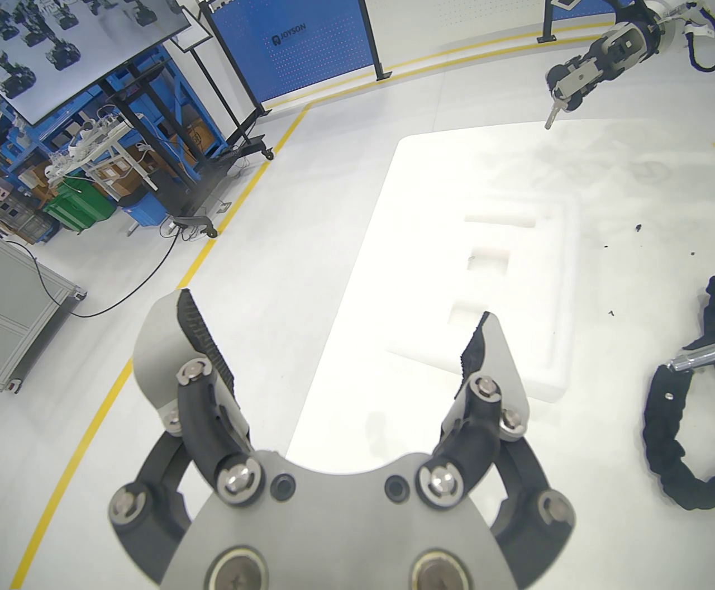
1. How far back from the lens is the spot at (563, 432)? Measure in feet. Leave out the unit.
0.8
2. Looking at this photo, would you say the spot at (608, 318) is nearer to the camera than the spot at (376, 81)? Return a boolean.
True
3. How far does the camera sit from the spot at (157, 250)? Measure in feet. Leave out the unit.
7.2
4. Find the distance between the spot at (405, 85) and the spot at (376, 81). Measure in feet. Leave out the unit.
1.5
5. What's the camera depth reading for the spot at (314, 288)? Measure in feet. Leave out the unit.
4.3
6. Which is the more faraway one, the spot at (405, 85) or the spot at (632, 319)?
spot at (405, 85)
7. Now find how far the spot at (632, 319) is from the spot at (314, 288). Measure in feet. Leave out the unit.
3.7
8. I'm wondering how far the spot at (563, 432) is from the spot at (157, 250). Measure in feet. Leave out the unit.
8.8
